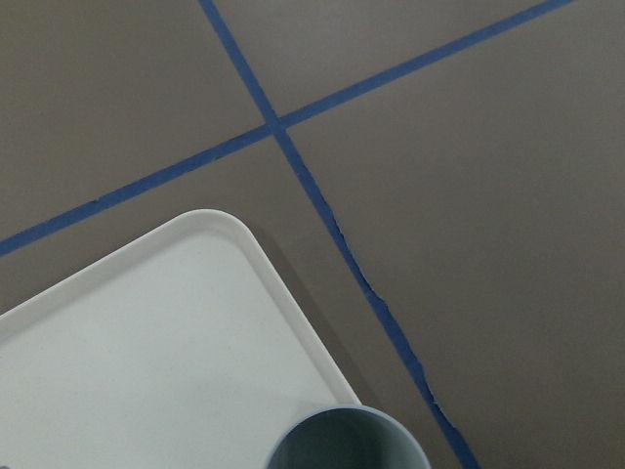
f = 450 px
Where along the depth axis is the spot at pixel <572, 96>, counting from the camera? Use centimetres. 34.9 cm.
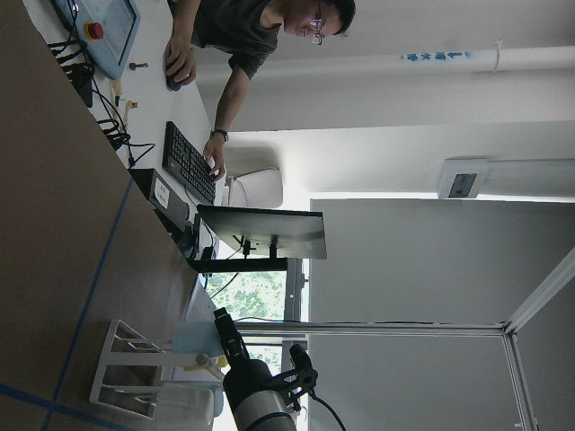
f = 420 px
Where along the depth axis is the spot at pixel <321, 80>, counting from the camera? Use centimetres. 245.7 cm.
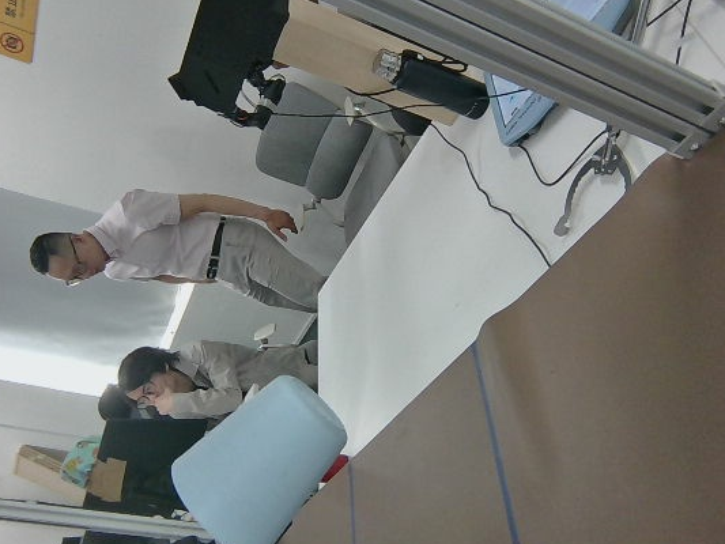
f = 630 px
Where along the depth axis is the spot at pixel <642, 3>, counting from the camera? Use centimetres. 79.2 cm.
